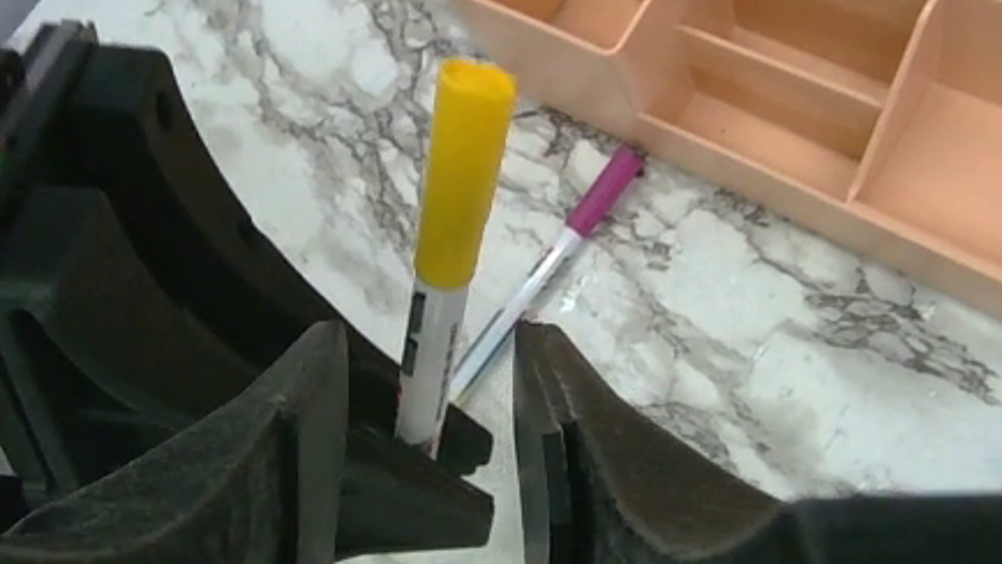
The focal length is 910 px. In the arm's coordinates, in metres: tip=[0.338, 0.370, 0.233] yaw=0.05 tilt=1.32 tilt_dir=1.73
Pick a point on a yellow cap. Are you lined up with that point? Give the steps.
Yellow cap: pixel (476, 93)
Spot straight below the gripper: (667, 495)
Error right in the image ≈ 0.017 m (as if seen from straight overhead; perspective puts the point's pixel left of the landing spot)
Error up in the image ≈ 0.028 m
Image right, in the arm's axes = (cos(yaw), sin(yaw)) = (cos(0.05), sin(0.05)) = (0.999, 0.050)
Image up, in the arm's axes = (-sin(yaw), cos(yaw)) = (-0.050, 0.999)
Move = error right · image right + error up · image up = 0.017 · (0.999, 0.050) + 0.028 · (-0.050, 0.999) = (0.016, 0.029) m
Goal = tip + move = (0.338, 0.370) + (0.016, 0.029) = (0.354, 0.399) m
Distance to move = √(0.016² + 0.029²) = 0.033 m
Lined up (within 0.02 m)? 0.033 ≥ 0.02, so no
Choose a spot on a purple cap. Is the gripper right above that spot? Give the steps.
Purple cap: pixel (624, 165)
Spot straight below the gripper: (667, 495)
Error right in the image ≈ -0.003 m
Error up in the image ≈ 0.128 m
Image right, in the arm's axes = (cos(yaw), sin(yaw)) = (cos(0.05), sin(0.05)) = (0.999, 0.050)
Image up, in the arm's axes = (-sin(yaw), cos(yaw)) = (-0.050, 0.999)
Move = error right · image right + error up · image up = -0.003 · (0.999, 0.050) + 0.128 · (-0.050, 0.999) = (-0.009, 0.128) m
Goal = tip + move = (0.338, 0.370) + (-0.009, 0.128) = (0.329, 0.498) m
Distance to move = √((-0.009)² + 0.128²) = 0.128 m
Lined up (within 0.02 m)? 0.128 ≥ 0.02, so no
